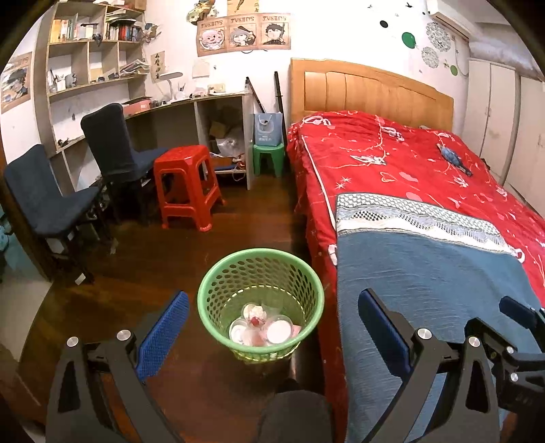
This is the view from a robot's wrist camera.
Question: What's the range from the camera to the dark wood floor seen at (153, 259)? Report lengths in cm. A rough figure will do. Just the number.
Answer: 105

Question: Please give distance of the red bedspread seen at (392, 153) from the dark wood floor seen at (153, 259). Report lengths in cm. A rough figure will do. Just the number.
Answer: 142

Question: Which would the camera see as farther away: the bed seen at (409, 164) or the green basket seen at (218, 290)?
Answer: bed

